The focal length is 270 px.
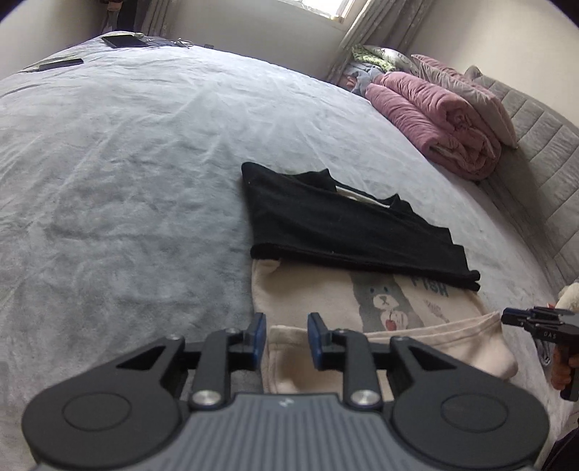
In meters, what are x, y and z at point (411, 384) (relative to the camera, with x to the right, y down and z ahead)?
(0.035, 0.036, 0.063)

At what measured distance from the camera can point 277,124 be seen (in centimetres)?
51.2

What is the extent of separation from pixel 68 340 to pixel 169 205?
164mm

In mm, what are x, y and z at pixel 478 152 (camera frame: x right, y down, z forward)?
(895, -478, 955)

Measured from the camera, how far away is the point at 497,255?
0.572 metres

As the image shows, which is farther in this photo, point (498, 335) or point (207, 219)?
point (498, 335)

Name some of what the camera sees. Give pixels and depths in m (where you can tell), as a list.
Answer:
- pale plush toy [568, 294]
- folded black garment [336, 225]: 0.317 m
- rolled pink quilt [434, 120]: 0.889 m
- cream shirt [318, 296]: 0.247 m
- padded headboard [535, 152]
- grey bed sheet [126, 174]: 0.262 m

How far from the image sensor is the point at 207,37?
1.664 metres

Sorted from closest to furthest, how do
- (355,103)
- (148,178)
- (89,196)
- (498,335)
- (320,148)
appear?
(89,196) → (148,178) → (498,335) → (320,148) → (355,103)

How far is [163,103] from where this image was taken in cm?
41.8

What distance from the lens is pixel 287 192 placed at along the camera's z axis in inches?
12.80

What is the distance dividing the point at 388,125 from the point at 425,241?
85.2 cm

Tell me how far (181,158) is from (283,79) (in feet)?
2.748

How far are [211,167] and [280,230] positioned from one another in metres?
0.141

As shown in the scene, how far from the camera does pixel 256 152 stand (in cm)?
39.5

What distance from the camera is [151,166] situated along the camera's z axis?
285mm

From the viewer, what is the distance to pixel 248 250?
25.5 cm

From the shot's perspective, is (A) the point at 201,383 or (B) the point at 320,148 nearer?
(A) the point at 201,383
